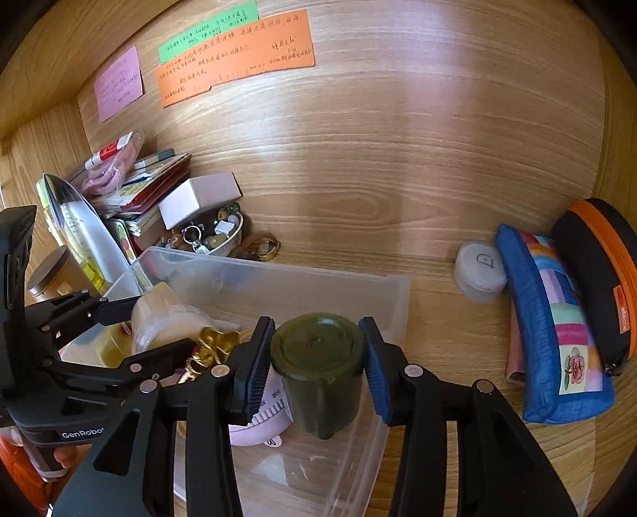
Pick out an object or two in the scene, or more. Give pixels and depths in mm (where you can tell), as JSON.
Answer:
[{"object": "orange note", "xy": [235, 55]}, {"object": "dark green jar", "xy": [318, 370], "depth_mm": 87}, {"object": "small white pot", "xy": [480, 271], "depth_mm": 204}, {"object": "clear bin", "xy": [398, 302]}]

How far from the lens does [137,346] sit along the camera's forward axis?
13.0 cm

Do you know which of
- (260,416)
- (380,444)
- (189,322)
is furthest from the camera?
(189,322)

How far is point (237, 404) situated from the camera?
0.064 metres

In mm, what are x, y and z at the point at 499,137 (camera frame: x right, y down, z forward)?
(170, -116, 155)

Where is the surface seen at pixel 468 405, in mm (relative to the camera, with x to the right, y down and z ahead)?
(51, 47, 60)

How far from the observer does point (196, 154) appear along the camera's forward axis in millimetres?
264

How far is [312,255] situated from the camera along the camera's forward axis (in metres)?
0.298

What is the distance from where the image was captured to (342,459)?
0.416 feet

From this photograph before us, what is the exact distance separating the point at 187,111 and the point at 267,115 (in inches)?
4.36

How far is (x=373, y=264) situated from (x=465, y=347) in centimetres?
13.7

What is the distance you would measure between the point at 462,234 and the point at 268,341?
0.235 meters

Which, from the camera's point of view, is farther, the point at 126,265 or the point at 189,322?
the point at 126,265

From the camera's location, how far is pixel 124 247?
237 millimetres

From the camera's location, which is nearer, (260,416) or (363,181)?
(260,416)

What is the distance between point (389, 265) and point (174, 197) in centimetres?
24.8

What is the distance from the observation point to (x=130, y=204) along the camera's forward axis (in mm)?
202

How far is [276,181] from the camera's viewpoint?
26.2 cm
